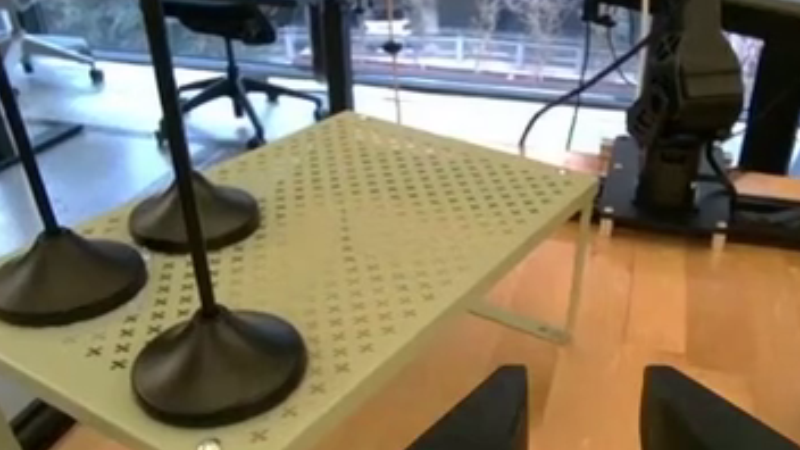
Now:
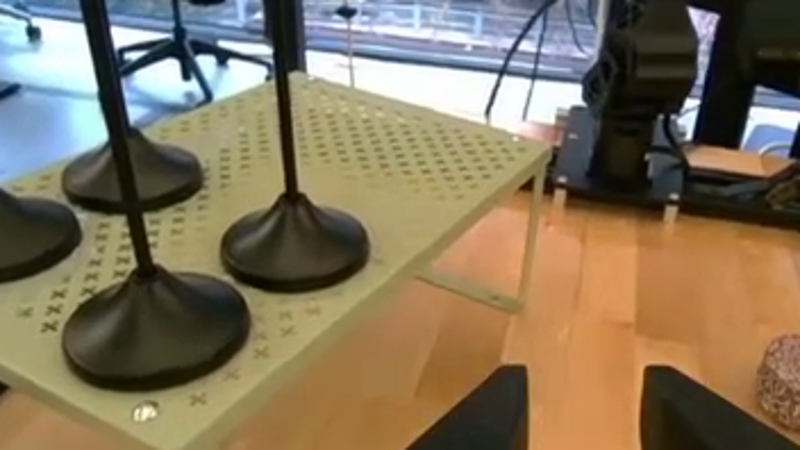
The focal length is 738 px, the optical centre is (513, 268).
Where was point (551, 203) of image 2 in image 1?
[597, 233]
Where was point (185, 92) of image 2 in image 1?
[237, 128]
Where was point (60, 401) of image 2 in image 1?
[128, 437]
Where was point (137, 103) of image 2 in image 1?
[192, 141]
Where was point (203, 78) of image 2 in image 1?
[254, 114]
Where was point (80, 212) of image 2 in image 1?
[146, 253]
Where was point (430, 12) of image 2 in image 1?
[473, 43]
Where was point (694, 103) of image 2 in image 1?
[739, 128]
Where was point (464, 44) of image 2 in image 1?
[507, 73]
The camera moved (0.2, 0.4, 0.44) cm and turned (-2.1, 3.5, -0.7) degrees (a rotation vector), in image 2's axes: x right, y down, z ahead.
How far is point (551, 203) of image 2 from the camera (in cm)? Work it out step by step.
Match in image 1: (597, 233)
Lens distortion: small
Corrected for the turn = (597, 233) rotated by (2.1, -3.5, 0.7) degrees = (552, 207)
Disparity in y = 207 - 203 = 4 px, too small to triangulate
Estimated depth ≈ 71.9 cm
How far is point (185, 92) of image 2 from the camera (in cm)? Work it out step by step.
Match in image 1: (237, 128)
Lens distortion: small
Corrected for the turn = (237, 128) rotated by (2.1, -3.5, 0.7) degrees = (184, 92)
Disparity in x = 184 - 185 = -1 px, too small to triangulate
Estimated depth ≈ 301.6 cm
